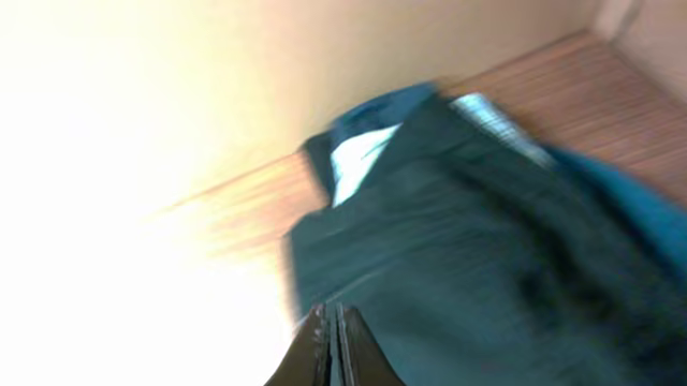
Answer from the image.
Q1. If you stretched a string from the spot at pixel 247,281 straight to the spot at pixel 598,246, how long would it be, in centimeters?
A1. 34.4

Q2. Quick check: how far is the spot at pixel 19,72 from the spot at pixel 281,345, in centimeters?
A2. 35.4

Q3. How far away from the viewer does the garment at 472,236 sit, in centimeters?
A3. 27.3

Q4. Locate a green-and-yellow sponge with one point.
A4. not found

